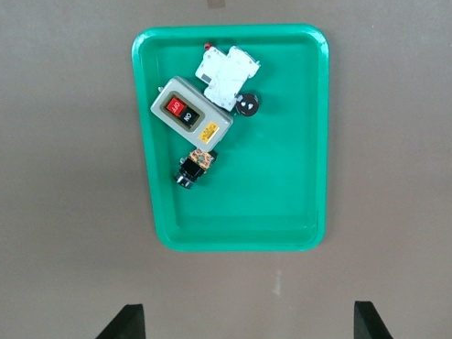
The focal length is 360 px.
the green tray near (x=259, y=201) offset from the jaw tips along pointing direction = 399 mm
